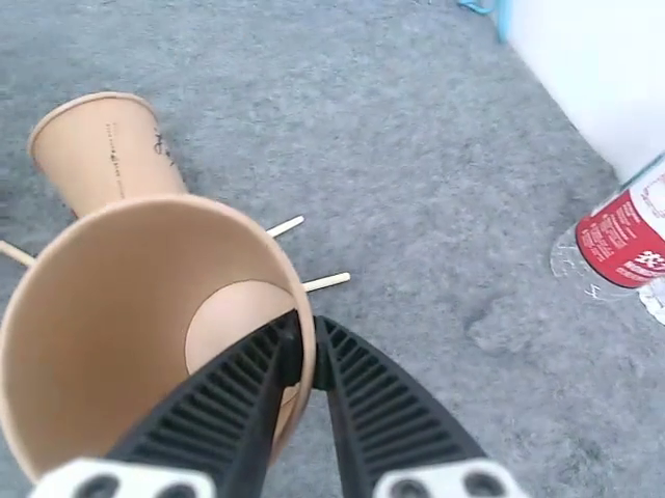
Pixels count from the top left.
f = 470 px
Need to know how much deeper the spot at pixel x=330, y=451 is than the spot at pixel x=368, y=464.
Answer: roughly 17.1 cm
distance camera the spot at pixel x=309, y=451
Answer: roughly 25.1 cm
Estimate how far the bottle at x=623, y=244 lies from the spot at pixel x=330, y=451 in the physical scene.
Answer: roughly 21.2 cm
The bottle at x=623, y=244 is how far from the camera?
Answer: roughly 28.7 cm
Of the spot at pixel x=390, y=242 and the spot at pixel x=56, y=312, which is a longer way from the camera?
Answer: the spot at pixel x=390, y=242
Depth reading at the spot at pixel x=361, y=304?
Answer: roughly 30.0 cm
